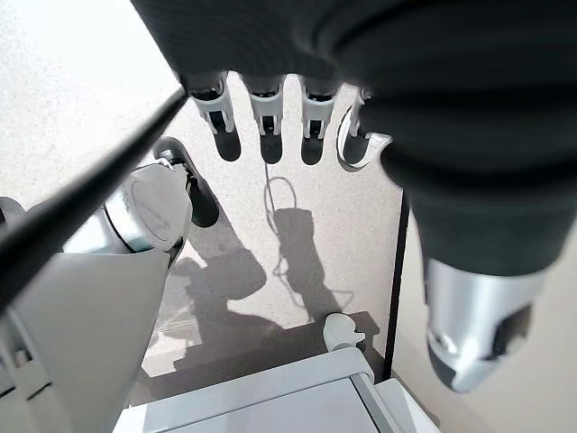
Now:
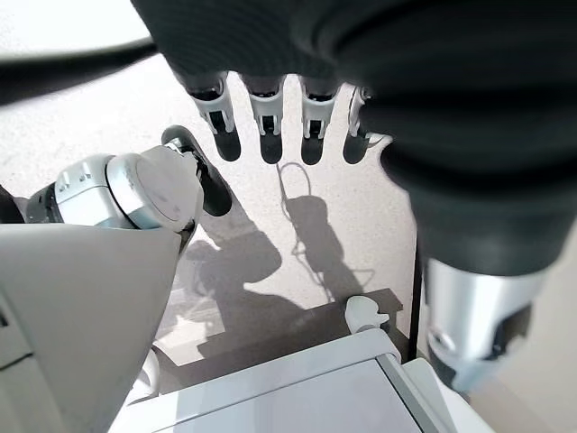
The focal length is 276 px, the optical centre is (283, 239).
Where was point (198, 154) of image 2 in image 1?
[189, 167]
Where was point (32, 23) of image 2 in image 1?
[34, 28]
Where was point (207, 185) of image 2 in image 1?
[196, 197]
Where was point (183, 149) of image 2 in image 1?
[174, 161]
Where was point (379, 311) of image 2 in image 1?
[356, 330]
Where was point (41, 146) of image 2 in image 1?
[30, 147]
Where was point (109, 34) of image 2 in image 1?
[110, 46]
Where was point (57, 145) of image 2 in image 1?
[47, 147]
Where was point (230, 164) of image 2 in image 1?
[220, 178]
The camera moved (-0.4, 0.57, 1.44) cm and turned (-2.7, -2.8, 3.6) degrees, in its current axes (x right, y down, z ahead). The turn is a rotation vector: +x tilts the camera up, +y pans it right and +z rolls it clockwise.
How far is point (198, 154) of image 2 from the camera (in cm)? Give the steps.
Match in image 1: (189, 167)
Lens distortion: small
Corrected for the turn = (189, 167) rotated by (2.7, 2.8, -3.6) degrees = (198, 160)
Disparity in y = 160 − 154 = 6 px, too small to triangulate
Depth by eye ≈ 52.5 cm
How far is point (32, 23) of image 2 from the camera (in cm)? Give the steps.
Match in image 1: (34, 28)
Lens distortion: small
Corrected for the turn = (34, 28) rotated by (2.7, 2.8, -3.6) degrees = (36, 32)
Disparity in y = 32 − 23 = 9 px, too small to triangulate
Depth by eye ≈ 44.5 cm
